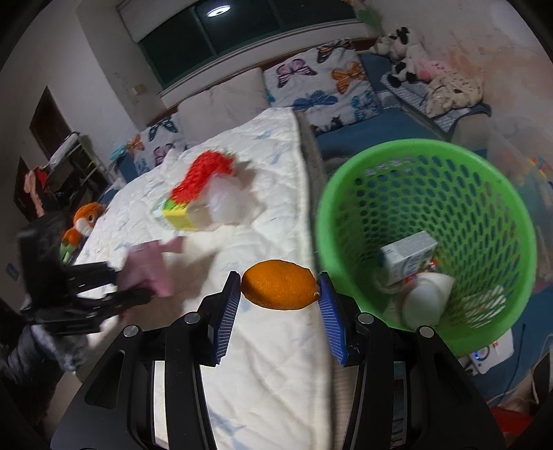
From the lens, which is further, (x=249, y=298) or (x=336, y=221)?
(x=336, y=221)

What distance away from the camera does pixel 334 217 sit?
215 millimetres

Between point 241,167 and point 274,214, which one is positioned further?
point 241,167

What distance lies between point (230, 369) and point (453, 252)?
389mm

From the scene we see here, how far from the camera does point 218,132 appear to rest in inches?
43.75

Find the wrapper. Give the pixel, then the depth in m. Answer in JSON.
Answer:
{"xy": [151, 266], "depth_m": 0.189}

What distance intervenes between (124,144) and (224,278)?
1.91 m

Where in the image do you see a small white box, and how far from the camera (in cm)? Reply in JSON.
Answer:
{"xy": [409, 258], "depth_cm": 30.2}

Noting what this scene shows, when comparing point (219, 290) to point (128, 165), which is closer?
point (219, 290)

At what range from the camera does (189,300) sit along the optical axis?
8.45 inches

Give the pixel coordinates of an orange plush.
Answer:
[84,221]

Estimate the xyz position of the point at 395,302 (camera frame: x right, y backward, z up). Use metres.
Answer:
(0.205, -0.313, -0.138)

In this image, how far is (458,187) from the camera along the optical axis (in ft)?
0.76

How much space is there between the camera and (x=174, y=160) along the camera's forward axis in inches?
23.20

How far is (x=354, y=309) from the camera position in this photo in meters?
0.09

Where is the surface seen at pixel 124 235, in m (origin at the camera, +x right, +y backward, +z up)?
(-0.360, -0.404, -0.029)

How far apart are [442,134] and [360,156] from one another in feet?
2.44

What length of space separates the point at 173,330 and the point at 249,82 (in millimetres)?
1213

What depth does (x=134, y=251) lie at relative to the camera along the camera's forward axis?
0.19 m

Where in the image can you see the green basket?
(476,166)

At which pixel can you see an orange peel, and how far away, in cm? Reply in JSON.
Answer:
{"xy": [279, 289], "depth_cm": 11.0}

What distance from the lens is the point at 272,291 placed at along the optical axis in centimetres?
11.0
